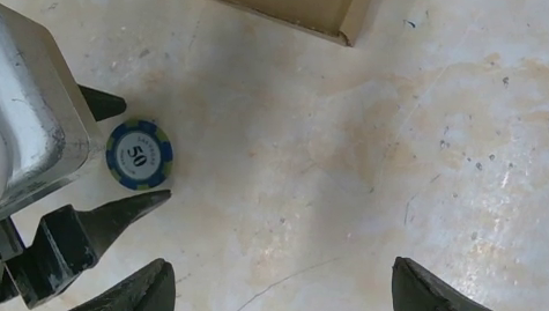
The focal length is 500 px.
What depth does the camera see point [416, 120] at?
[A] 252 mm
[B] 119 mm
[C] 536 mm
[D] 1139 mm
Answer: [A] 252 mm
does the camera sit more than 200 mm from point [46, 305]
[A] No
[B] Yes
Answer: [B] Yes
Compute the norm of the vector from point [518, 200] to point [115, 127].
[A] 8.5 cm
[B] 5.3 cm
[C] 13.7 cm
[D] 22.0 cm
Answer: [D] 22.0 cm
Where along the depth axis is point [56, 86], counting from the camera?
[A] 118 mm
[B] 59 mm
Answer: [A] 118 mm
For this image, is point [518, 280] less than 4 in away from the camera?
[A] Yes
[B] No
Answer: [B] No
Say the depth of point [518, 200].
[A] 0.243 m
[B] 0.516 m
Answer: [A] 0.243 m
